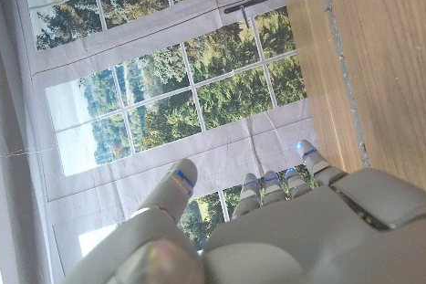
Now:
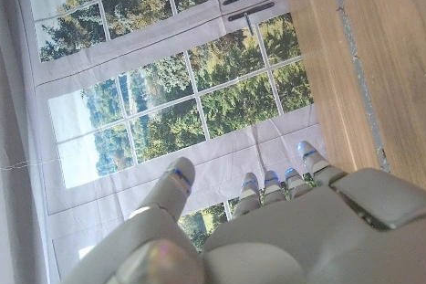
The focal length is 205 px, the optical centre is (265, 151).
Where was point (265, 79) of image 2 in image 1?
[260, 73]
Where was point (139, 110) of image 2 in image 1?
[136, 100]
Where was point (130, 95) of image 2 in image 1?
[127, 86]
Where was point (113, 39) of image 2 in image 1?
[109, 29]
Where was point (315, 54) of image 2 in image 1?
[308, 49]
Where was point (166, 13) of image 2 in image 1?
[162, 3]
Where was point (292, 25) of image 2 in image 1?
[287, 19]
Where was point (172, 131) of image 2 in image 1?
[169, 121]
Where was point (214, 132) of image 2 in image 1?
[210, 124]
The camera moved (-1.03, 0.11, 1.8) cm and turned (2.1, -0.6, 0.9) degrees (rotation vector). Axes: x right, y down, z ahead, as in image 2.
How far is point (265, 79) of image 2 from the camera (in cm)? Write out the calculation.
In image 1: (260, 73)
Lens distortion: small, but non-square pixels can throw off triangulation
Estimated depth ~ 52.3 cm
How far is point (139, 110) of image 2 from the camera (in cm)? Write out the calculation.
In image 1: (136, 100)
Lens distortion: small
Corrected for the turn = (136, 100) rotated by (-2.1, 0.6, -0.9) degrees = (139, 110)
Disparity in x = 139 - 139 = 0 px, too small to triangulate
Estimated depth ~ 53.5 cm
